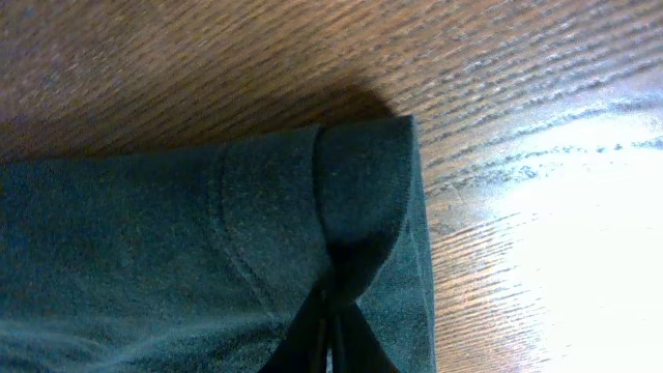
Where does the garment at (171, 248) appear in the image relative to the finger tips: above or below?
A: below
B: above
B

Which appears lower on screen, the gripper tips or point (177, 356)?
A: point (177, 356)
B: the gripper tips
A

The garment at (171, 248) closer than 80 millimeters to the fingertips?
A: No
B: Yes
B

